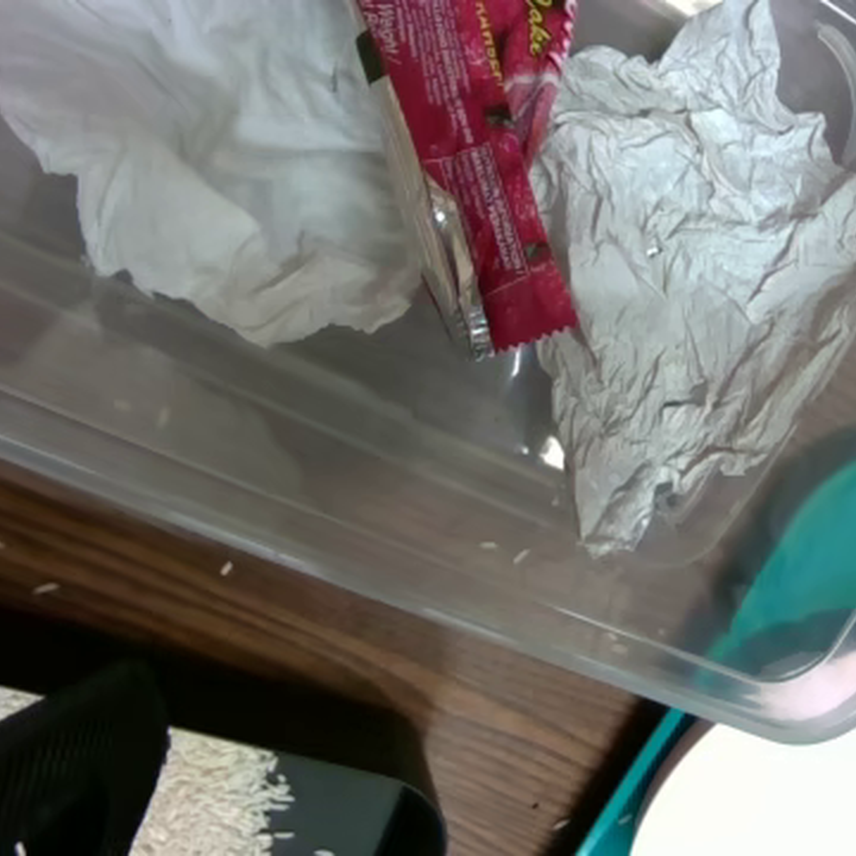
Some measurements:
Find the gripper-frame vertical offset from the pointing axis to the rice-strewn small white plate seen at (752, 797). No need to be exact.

0.18 m down.

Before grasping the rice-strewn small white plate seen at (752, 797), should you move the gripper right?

Yes.

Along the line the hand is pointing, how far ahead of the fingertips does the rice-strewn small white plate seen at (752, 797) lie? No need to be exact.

0.13 m.

